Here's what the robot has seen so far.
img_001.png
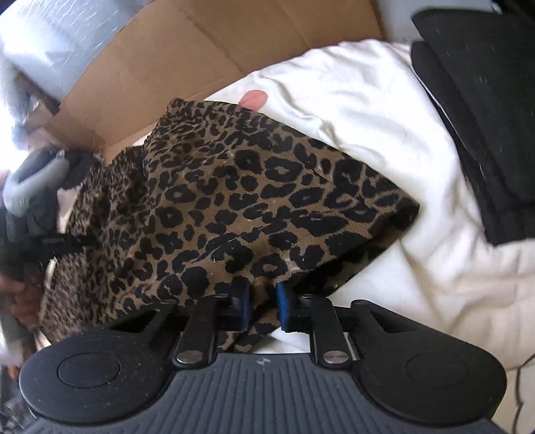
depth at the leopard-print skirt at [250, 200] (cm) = 21.0
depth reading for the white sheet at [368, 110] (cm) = 18.6
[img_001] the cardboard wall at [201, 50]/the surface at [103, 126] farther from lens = surface at [103, 126]
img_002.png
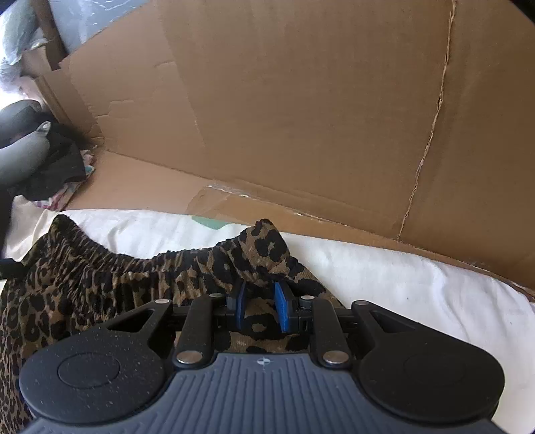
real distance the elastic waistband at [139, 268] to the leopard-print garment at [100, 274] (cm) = 3.7
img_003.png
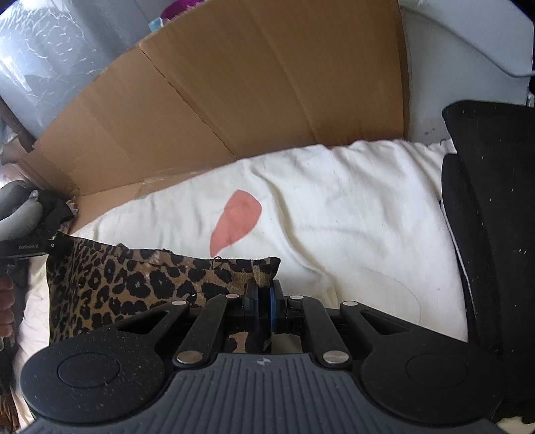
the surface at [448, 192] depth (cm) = 16.2
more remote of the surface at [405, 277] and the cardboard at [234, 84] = cardboard at [234, 84]
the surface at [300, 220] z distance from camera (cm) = 22.8
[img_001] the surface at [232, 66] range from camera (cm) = 32.8
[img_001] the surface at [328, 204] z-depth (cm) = 17.0
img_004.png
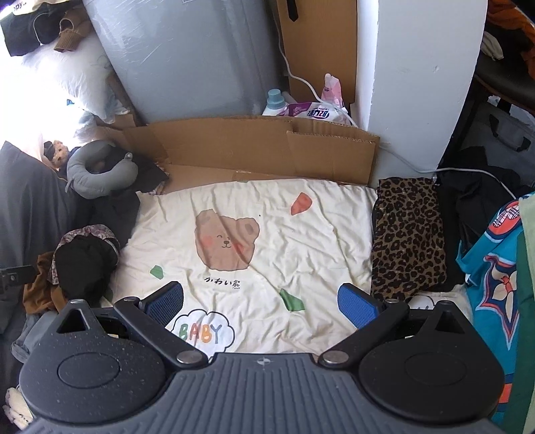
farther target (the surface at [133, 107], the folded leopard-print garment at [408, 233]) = surface at [133, 107]
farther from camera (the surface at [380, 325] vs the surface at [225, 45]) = surface at [225, 45]
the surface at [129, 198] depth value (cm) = 74.7
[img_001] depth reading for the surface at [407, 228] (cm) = 13.9
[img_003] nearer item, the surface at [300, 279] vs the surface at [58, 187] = surface at [300, 279]
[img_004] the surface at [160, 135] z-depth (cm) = 76.0
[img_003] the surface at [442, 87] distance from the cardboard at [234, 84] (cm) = 22.7
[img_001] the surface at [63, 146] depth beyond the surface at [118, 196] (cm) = 26.7
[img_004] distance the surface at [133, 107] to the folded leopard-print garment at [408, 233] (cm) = 93.7
